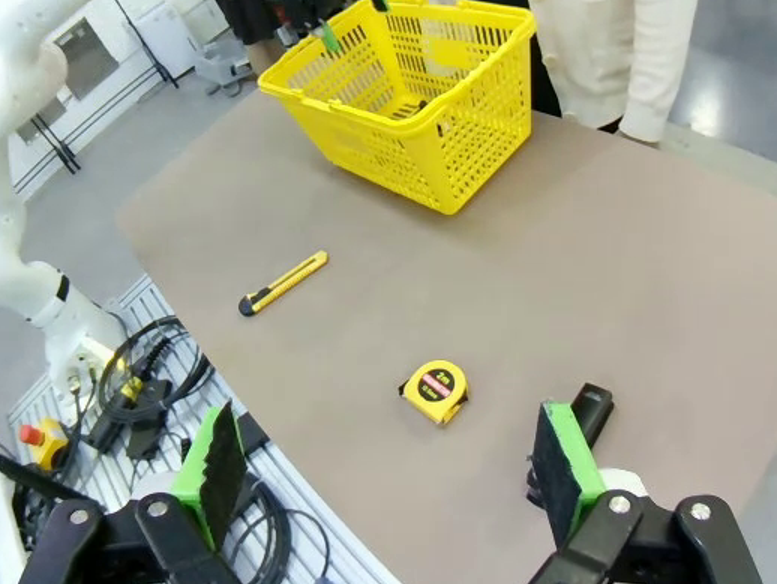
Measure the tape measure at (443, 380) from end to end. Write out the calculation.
Real span ≈ 5.8 cm
Edge pixels: (420, 409), (456, 365)
Span in pixels = √((456 − 420)² + (409 − 365)²) = 57 px
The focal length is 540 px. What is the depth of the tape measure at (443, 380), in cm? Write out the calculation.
Depth = focal length × real span ÷ span in pixels = 540 × 5.8 ÷ 57 = 54.9 cm
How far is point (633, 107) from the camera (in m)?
0.677
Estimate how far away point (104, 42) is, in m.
3.821
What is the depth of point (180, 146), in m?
3.235
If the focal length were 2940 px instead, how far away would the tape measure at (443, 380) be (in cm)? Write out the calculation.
Depth = focal length × real span ÷ span in pixels = 2940 × 5.8 ÷ 57 = 299.2 cm
